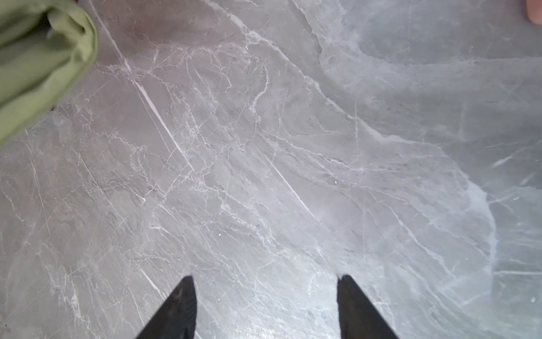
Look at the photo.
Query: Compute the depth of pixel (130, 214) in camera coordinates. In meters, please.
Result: 0.292 meters
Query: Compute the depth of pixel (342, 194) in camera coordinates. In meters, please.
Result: 0.207 meters
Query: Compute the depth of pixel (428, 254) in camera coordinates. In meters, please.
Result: 0.185 meters
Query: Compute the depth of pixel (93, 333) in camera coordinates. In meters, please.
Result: 0.305 meters
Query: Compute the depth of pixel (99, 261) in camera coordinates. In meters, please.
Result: 0.307 meters
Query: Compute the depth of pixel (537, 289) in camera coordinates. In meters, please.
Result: 0.164 meters
